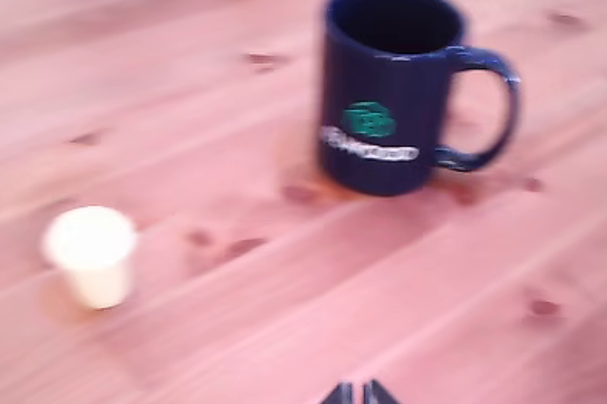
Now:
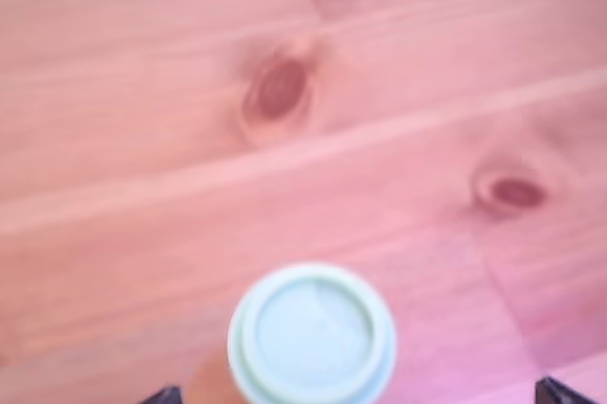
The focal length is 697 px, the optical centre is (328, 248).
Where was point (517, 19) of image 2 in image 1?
[290, 346]
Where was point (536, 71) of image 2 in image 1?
[314, 384]
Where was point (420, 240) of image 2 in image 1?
out of view
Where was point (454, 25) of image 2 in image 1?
[246, 365]
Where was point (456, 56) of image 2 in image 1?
[253, 390]
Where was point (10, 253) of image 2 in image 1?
out of view
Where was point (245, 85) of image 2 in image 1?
out of view
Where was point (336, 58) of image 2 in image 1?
out of view
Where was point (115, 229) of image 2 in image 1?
out of view
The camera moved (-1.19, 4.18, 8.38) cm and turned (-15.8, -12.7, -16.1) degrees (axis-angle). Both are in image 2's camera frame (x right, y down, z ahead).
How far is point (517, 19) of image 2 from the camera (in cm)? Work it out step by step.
In image 1: (290, 346)
Lens distortion: small
With the camera's turn undone = (290, 346) rotated by (15.8, 12.7, 16.1) degrees = (446, 162)
Parallax in y = 162 - 19 = 143 px
Pixels from centre = 162 - 248 = -86 px
Depth = (focal length * move down - pixels from centre * move ahead) / parallax = (697 * 4.18 - (-86) * 8.38) / 143 = (2913.46 - (-720.68)) / 143 = 3634.14 / 143 = 25.4 cm
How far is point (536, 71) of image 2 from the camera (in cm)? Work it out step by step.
In image 1: (314, 384)
Lens distortion: small
With the camera's turn undone = (314, 384) rotated by (15.8, 12.7, 16.1) degrees = (458, 205)
Parallax in y = 205 - 71 = 134 px
Pixels from centre = 205 - 248 = -43 px
Depth = (focal length * move down - pixels from centre * move ahead) / parallax = (697 * 4.18 - (-43) * 8.38) / 134 = (2913.46 - (-360.34)) / 134 = 3273.8 / 134 = 24.4 cm
